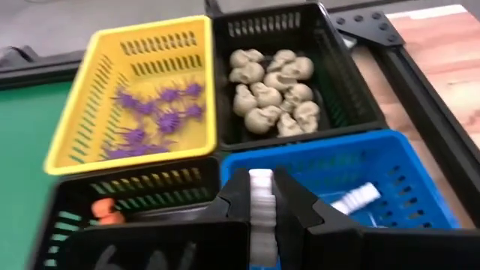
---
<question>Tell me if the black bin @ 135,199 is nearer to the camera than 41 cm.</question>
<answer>Yes.</answer>
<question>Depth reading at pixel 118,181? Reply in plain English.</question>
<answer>The distance between the camera and pixel 118,181 comes out to 16.2 cm.</answer>
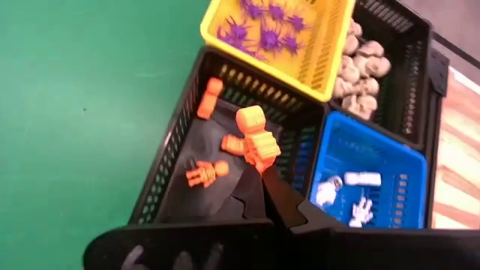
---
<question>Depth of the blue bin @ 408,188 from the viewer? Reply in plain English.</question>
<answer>The photo places the blue bin @ 408,188 at a depth of 22.1 cm.</answer>
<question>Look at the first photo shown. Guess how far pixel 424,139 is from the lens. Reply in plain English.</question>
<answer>Seen from the camera, pixel 424,139 lies at a depth of 20.0 cm.</answer>
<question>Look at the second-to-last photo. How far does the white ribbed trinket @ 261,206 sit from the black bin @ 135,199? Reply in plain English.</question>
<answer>The vector from the black bin @ 135,199 to the white ribbed trinket @ 261,206 has a length of 12.7 cm.</answer>
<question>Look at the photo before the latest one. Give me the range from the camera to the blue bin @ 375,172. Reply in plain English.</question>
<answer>The distance from the camera to the blue bin @ 375,172 is 16.4 cm.</answer>
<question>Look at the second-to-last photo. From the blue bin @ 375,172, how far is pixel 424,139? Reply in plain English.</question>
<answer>The direct distance between the blue bin @ 375,172 and pixel 424,139 works out to 7.3 cm.</answer>
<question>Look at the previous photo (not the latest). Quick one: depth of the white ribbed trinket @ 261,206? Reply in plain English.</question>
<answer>The camera sees the white ribbed trinket @ 261,206 at a depth of 8.7 cm.</answer>
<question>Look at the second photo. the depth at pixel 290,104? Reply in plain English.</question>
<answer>The range from the camera to pixel 290,104 is 20.7 cm.</answer>
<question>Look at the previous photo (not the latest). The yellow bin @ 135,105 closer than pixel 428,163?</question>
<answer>No.</answer>
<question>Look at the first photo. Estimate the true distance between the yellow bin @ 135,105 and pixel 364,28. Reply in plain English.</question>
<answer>The straight-line distance between the yellow bin @ 135,105 and pixel 364,28 is 24.9 cm.</answer>
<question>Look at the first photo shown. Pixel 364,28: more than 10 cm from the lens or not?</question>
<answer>Yes.</answer>
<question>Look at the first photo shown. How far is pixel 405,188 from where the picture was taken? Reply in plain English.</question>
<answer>Looking through the camera, pixel 405,188 is about 14.3 cm away.</answer>
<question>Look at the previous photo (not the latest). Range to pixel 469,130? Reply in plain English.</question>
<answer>The distance from the camera to pixel 469,130 is 20.3 cm.</answer>
